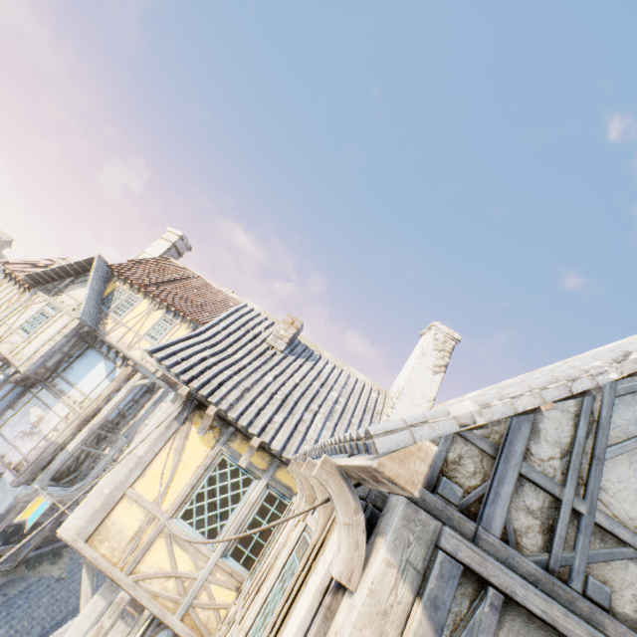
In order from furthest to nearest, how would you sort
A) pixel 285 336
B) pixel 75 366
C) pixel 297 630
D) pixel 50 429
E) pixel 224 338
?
pixel 75 366, pixel 50 429, pixel 285 336, pixel 224 338, pixel 297 630

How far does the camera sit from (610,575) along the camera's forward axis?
7.07 ft

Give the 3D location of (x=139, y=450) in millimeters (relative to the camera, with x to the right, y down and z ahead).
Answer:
(-3342, 2467, 5957)

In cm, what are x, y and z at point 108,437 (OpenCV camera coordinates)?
(-1046, 594, 1590)

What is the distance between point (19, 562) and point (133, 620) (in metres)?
13.6

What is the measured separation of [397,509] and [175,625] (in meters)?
5.38

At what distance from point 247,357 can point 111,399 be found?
11287mm

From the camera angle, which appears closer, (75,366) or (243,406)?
(243,406)

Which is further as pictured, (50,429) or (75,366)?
(75,366)

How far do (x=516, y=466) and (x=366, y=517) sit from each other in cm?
115

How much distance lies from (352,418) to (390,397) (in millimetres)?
1385

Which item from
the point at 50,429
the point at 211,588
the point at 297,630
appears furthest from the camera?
the point at 50,429

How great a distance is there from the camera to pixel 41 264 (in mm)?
20016

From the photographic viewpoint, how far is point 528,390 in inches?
66.2

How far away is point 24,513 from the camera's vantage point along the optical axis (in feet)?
17.8

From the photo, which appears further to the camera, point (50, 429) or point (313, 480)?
point (50, 429)

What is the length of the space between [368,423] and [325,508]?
5.03m

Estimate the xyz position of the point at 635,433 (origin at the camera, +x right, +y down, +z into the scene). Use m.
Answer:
(2.60, 0.94, 2.62)

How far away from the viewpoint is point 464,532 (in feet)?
6.86

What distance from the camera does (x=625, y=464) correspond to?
249cm

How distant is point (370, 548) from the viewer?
2057 mm

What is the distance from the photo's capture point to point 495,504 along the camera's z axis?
2.20m

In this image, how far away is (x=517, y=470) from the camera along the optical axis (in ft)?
7.61
